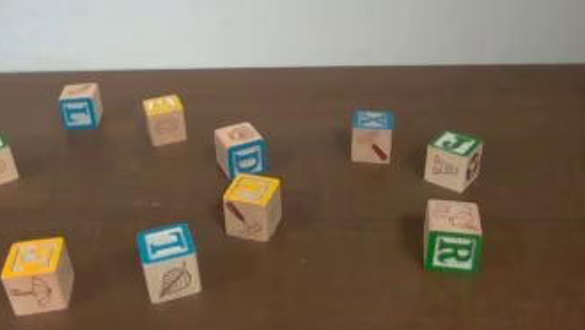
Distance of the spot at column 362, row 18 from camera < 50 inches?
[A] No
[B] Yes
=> [B]
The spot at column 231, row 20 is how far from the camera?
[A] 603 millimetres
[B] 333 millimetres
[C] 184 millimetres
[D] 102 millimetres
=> [A]
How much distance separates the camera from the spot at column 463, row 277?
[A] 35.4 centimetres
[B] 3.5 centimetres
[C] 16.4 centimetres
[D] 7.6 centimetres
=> [A]
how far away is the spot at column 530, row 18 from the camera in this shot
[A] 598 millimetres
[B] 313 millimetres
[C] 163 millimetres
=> [A]
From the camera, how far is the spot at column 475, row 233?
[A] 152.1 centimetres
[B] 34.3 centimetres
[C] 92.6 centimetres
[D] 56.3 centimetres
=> [B]
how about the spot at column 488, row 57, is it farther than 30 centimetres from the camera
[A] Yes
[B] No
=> [A]
